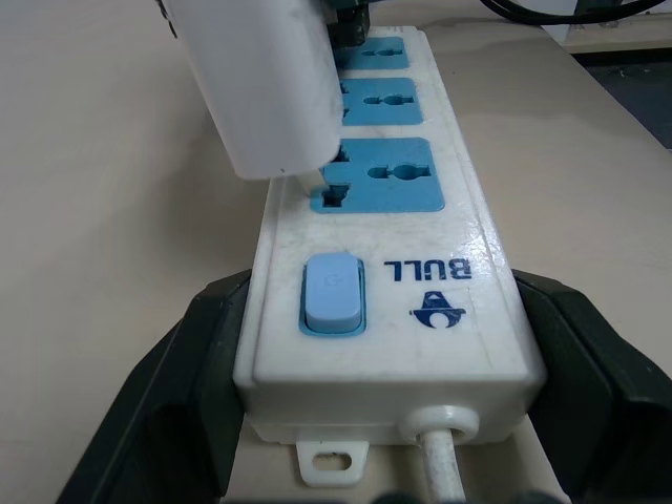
Input: Distance of the switch from the lens? Give it in centimetres. Just the number.
Output: 8.1
